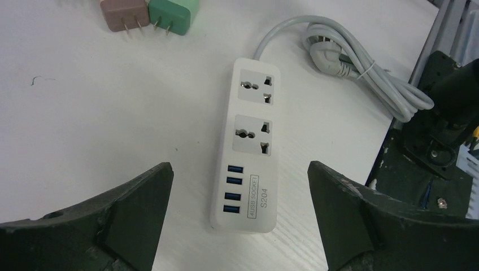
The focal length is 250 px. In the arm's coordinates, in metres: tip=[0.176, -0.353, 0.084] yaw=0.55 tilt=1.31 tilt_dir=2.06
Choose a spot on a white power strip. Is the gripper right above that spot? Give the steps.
White power strip: at (245, 190)
Spot straight below the gripper: (227, 183)
Gap right in the image ≈ 0.014 m
Gap up in the image ≈ -0.005 m
Image right, in the arm's axes = (cos(yaw), sin(yaw)) = (cos(0.55), sin(0.55)) = (0.853, 0.523)
Image up, in the arm's axes = (-sin(yaw), cos(yaw)) = (-0.523, 0.853)
Move = gap right × image right + gap up × image up = 0.014 × (0.853, 0.523) + (-0.005) × (-0.523, 0.853) = (0.015, 0.003) m
New position = tip + move = (0.176, -0.353) + (0.015, 0.003) = (0.191, -0.350) m
Length of the move = √(0.015² + 0.003²) = 0.015 m
Lined up (within 0.02 m)? 0.015 < 0.02, so yes
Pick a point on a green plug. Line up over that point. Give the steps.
Green plug: at (173, 12)
Spot straight below the gripper: (227, 183)
Gap right in the image ≈ -0.058 m
Gap up in the image ≈ 0.171 m
Image right, in the arm's axes = (cos(yaw), sin(yaw)) = (cos(0.55), sin(0.55)) = (0.853, 0.523)
Image up, in the arm's axes = (-sin(yaw), cos(yaw)) = (-0.523, 0.853)
Move = gap right × image right + gap up × image up = -0.058 × (0.853, 0.523) + 0.171 × (-0.523, 0.853) = (-0.139, 0.116) m
New position = tip + move = (0.176, -0.353) + (-0.139, 0.116) = (0.037, -0.237) m
Length of the move = √((-0.139)² + 0.116²) = 0.181 m
Lined up already (within 0.02 m)? 0.181 ≥ 0.02, so no
